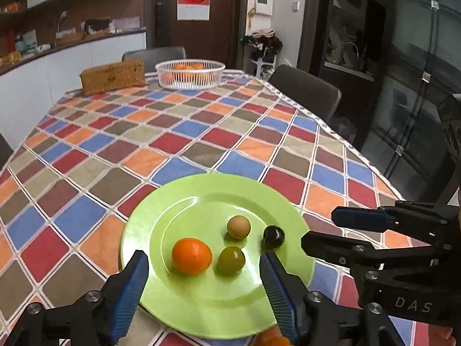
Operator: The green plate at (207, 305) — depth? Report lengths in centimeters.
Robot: 19.1 centimeters
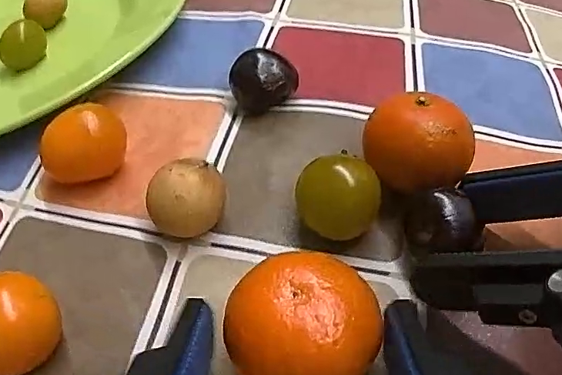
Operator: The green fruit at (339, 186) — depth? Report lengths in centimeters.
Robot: 14.6 centimeters
